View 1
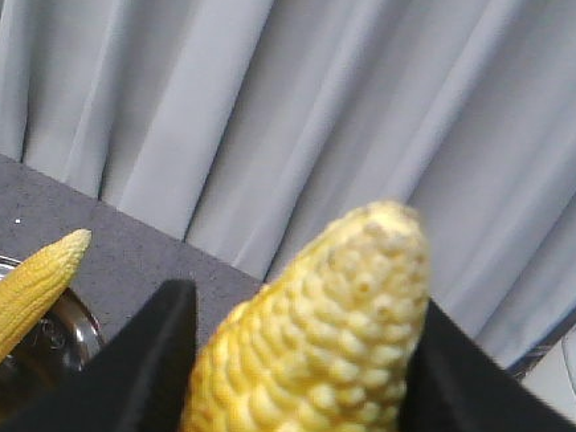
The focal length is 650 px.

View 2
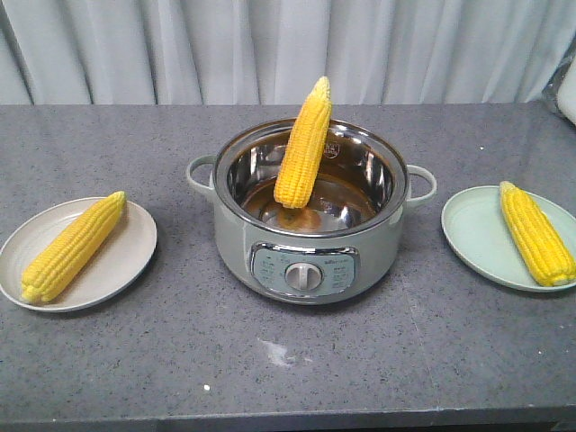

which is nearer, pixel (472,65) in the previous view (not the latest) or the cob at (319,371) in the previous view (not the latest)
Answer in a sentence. Between pixel (472,65) in the previous view (not the latest) and the cob at (319,371) in the previous view (not the latest), the one that comes first in depth is the cob at (319,371) in the previous view (not the latest).
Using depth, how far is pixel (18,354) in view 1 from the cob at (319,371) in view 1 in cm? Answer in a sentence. Measured point to point, pixel (18,354) in view 1 and the cob at (319,371) in view 1 are 58.5 cm apart.
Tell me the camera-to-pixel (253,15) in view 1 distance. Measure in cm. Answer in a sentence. Looking through the camera, pixel (253,15) in view 1 is about 70.6 cm away.
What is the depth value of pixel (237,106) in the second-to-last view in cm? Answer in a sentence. The camera sees pixel (237,106) in the second-to-last view at a depth of 79.7 cm.
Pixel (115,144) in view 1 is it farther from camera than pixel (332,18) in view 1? yes
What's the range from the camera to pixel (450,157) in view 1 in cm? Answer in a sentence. The distance between the lens and pixel (450,157) in view 1 is 75.6 cm.
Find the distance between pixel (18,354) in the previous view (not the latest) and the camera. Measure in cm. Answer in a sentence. From the lens, pixel (18,354) in the previous view (not the latest) is about 61.1 cm away.
